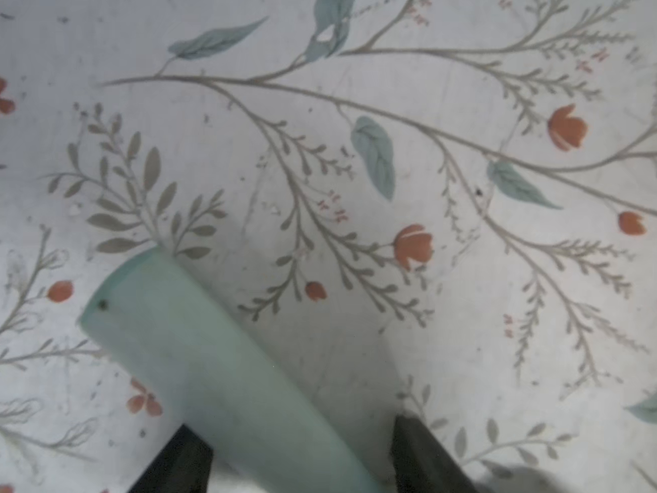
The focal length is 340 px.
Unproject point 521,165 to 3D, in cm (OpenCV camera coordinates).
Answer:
(5.4, -2.1, 10.2)

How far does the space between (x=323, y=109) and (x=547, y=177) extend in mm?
66

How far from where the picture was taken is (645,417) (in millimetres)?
108

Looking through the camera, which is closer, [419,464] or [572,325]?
[419,464]

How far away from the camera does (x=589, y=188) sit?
10.4 cm

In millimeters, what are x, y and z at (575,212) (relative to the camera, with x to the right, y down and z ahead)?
(69, -9, 104)

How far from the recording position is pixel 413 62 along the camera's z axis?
0.322ft

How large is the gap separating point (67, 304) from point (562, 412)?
0.483 ft

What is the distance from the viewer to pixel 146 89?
0.092 m

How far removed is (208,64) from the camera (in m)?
0.094

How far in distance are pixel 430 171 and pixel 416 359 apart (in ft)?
0.166

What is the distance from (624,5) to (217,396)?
150 millimetres

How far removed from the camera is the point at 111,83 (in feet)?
0.300

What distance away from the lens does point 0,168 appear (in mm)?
90

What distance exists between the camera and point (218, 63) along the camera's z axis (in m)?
0.094

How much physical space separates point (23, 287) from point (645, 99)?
18.6 cm

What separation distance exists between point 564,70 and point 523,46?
0.013 m

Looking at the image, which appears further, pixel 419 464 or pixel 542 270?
pixel 542 270

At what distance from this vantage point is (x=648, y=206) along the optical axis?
0.345 ft

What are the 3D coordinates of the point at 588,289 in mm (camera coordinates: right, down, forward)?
(73, 12, 105)

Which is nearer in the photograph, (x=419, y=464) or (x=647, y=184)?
(x=419, y=464)
